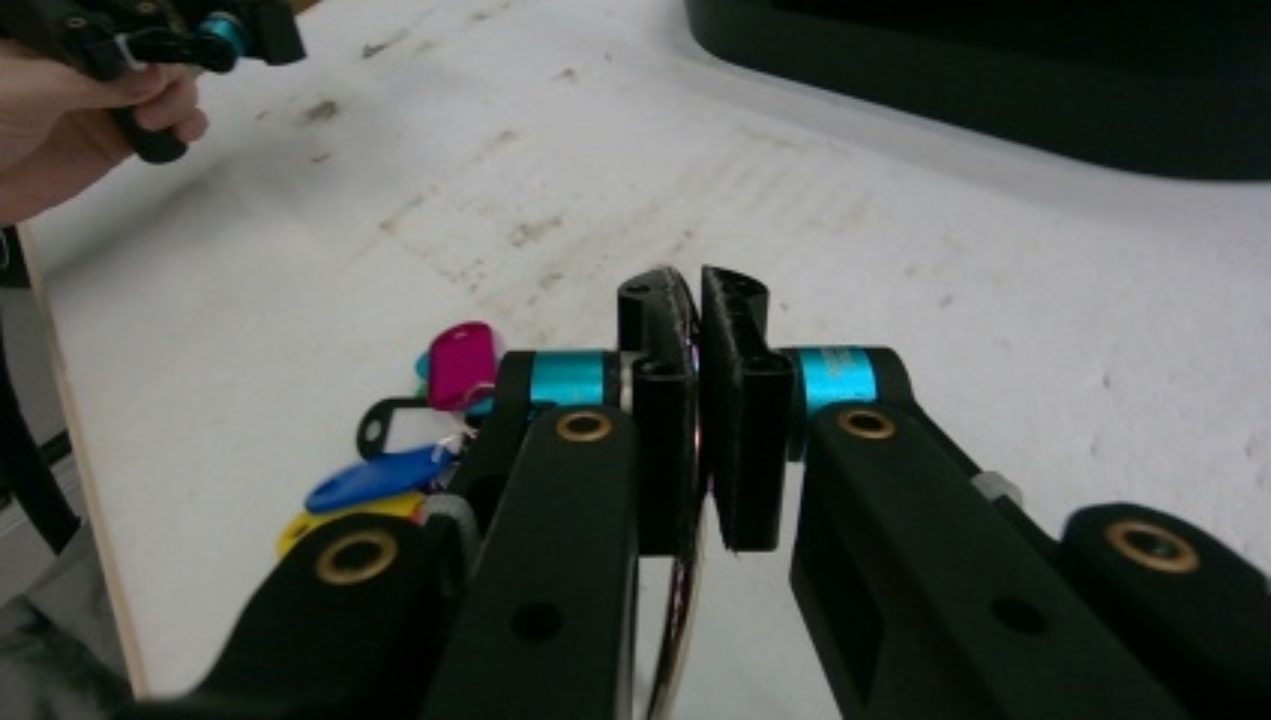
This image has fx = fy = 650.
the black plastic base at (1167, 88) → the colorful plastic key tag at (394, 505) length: 23.3cm
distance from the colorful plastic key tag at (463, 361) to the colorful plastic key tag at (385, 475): 4.1cm
